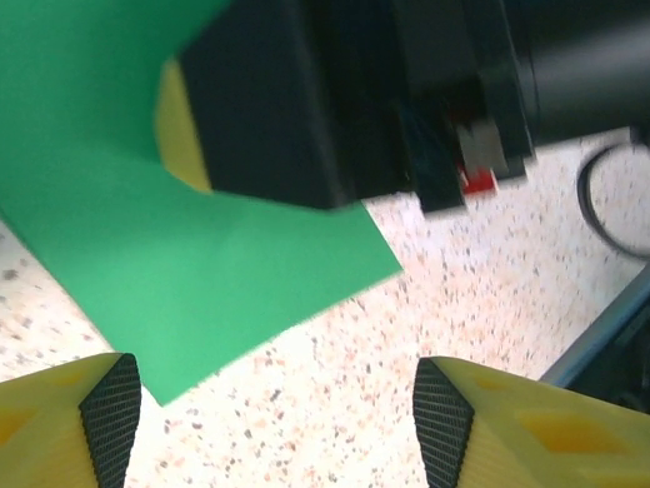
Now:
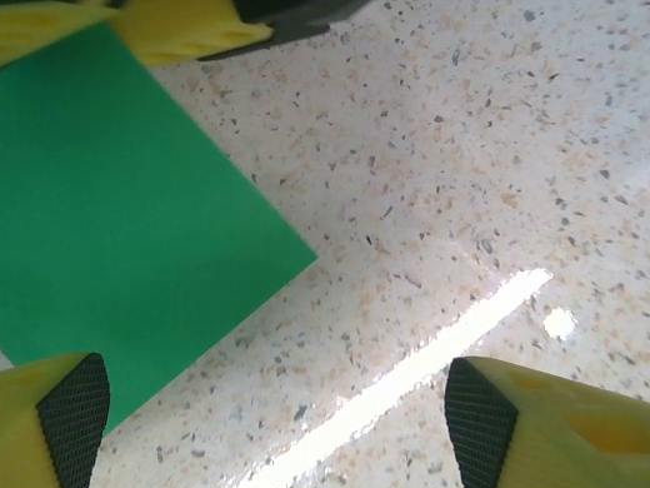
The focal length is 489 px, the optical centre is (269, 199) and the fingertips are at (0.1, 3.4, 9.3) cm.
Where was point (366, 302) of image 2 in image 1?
[331, 316]
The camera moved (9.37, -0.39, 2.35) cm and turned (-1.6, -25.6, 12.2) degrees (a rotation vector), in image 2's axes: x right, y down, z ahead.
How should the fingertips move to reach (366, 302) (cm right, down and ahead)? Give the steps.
Match in image 1: (331, 316)
Lens distortion: small
Without the rotation = (331, 316) rotated by (1.6, 25.6, -12.2) degrees = (610, 278)
Disparity in x = 610 - 366 = 244 px
Pixels from centre = 610 - 269 = 341 px
Depth = (focal length * move right - pixels from centre * move ahead) / disparity = (489 * 9.37 - 341 * 2.35) / 244 = (4581.93 - 801.35) / 244 = 3780.58 / 244 = 15.5 cm
Right of the camera = (x - centre x) * depth / focal length = (366 - 269) * 15.5 / 489 = 3.1 cm
Down from the camera = (y - centre y) * depth / focal length = (302 - 199) * 15.5 / 489 = 3.3 cm
From the fingertips = (right, down, depth) - fingertips = (3.1, 3.3, 15.5) - (0.1, 3.4, 9.3) = (3.0, -0.1, 6.2) cm
Would closing now pinch that exact spot? no
